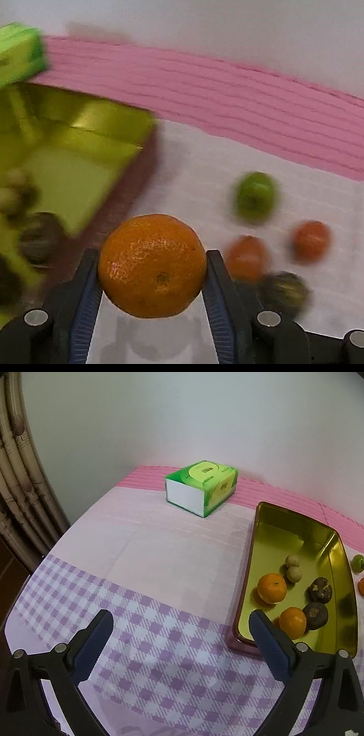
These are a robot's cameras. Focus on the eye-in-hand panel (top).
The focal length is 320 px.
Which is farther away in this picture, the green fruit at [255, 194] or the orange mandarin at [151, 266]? the green fruit
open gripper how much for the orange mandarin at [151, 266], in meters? ~0.038 meters
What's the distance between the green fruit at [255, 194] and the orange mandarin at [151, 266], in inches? ~5.5 inches
